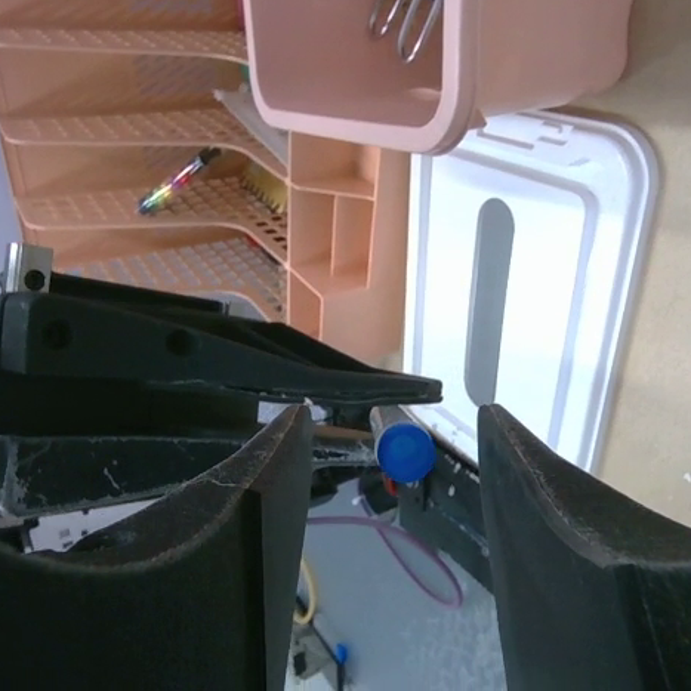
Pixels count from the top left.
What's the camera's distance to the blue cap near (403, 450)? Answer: It's 15.2 cm away.
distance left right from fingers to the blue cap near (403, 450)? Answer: Roughly 0.2 cm right.
